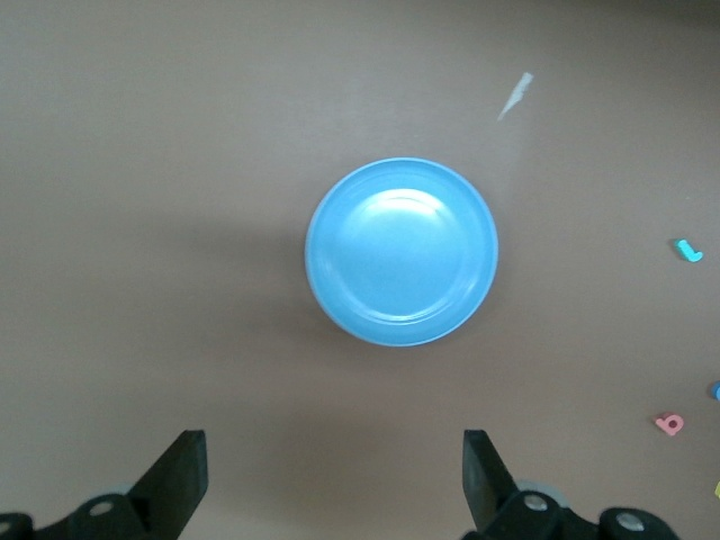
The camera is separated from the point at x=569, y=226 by 47.6 cm.
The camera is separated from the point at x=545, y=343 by 50.2 cm.
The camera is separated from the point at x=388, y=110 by 44.4 cm.
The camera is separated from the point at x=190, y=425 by 50.2 cm.
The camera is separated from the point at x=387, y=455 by 51.9 cm.
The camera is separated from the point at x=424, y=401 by 50.8 cm.
